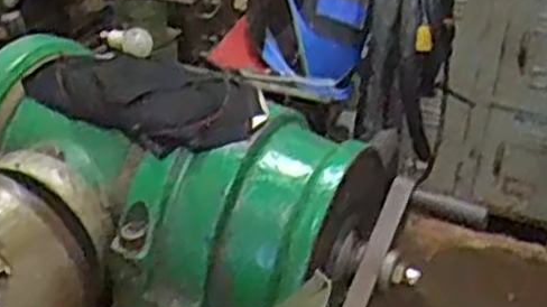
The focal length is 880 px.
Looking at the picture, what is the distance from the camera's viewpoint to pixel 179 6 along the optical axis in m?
2.580

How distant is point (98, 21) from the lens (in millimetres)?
2594

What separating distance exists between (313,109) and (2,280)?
1.058 meters

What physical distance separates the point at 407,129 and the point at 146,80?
4.581 ft

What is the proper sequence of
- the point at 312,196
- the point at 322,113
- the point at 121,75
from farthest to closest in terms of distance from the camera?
the point at 322,113, the point at 121,75, the point at 312,196

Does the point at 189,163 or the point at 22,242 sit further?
the point at 189,163

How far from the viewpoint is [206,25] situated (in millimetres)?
2912

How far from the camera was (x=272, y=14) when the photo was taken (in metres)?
1.923

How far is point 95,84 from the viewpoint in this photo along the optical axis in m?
0.713

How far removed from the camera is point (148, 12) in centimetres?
255.5

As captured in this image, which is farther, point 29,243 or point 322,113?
point 322,113

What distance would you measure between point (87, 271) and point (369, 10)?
56.53 inches

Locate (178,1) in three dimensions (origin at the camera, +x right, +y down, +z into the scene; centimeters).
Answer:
(-28.0, -44.9, 258.7)

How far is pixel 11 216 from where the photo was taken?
582mm

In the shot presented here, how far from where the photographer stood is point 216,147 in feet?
2.192

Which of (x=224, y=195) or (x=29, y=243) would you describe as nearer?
(x=29, y=243)

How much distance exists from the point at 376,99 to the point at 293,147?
1301 mm

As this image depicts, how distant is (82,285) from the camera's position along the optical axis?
24.33 inches

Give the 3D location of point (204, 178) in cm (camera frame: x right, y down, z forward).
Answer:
(-5.1, 1.9, 64.8)

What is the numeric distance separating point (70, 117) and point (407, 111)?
1376 mm

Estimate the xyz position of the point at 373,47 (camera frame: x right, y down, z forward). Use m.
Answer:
(0.222, -0.234, 1.941)

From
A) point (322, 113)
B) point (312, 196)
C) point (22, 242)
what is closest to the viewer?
point (22, 242)

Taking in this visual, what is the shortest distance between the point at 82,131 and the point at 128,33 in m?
1.719
